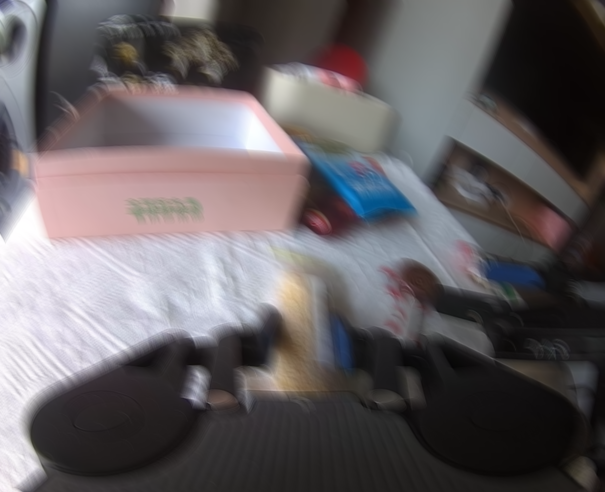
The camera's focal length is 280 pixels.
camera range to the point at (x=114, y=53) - 256mm
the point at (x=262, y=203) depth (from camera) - 201mm
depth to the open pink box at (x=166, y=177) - 158mm
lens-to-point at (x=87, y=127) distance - 208mm
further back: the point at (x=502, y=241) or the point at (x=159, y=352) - the point at (x=502, y=241)
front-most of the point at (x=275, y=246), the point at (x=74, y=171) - the point at (x=74, y=171)
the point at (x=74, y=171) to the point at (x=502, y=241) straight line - 1989mm
